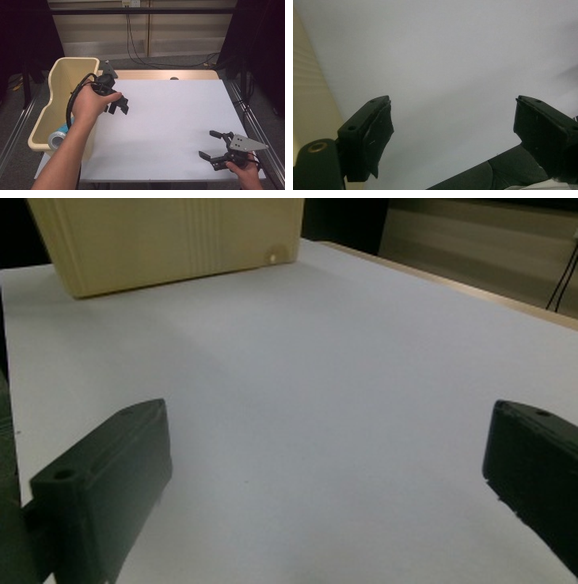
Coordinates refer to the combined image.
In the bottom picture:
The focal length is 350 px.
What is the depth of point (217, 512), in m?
0.182
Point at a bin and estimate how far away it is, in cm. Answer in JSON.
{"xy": [172, 239], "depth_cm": 42.6}
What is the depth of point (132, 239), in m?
0.400
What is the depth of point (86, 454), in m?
0.067
